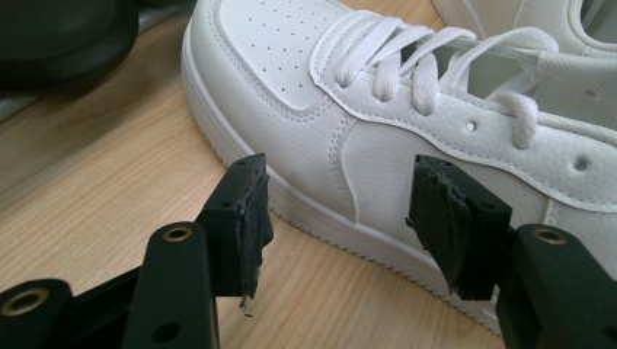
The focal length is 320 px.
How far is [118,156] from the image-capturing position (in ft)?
0.519

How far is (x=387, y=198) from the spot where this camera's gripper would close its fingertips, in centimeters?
3.0

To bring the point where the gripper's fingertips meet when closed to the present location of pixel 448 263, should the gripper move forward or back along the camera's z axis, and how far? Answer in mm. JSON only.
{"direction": "back", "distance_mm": 30}

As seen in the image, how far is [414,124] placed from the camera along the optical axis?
116mm

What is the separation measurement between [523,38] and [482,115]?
40 mm

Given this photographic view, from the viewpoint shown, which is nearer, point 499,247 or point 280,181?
point 499,247

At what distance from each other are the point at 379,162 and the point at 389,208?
0.021m

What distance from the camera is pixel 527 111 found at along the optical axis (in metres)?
0.100

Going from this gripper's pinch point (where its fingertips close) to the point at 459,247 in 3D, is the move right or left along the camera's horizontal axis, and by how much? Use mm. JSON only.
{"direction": "right", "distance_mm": 27}

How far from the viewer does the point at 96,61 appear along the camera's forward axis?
143mm

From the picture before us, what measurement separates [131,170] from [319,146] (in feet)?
0.318

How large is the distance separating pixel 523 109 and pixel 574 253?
0.056m

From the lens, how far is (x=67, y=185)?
0.147 meters

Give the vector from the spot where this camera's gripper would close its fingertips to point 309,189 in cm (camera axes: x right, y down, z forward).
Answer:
(-1.0, 0.5, 2.8)

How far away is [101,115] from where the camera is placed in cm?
16.5

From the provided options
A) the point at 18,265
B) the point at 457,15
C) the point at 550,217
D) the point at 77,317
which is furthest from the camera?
the point at 457,15

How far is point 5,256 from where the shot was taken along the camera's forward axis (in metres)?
0.130

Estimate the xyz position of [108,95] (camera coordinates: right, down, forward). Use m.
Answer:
(-0.109, -0.043, 0.171)

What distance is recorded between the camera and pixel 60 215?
141 mm

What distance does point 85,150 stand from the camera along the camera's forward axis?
15.6cm

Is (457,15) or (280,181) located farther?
(457,15)

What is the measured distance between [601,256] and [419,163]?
0.188ft

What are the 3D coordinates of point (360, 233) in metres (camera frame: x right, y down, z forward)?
(0.023, 0.027, 0.144)

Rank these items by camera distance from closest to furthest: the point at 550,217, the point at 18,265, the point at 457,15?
the point at 550,217, the point at 18,265, the point at 457,15

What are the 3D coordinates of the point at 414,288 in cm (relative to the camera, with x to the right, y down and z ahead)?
(5.5, 6.0, 16.5)

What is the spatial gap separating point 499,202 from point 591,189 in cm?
4.7

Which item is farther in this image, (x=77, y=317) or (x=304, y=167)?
(x=304, y=167)
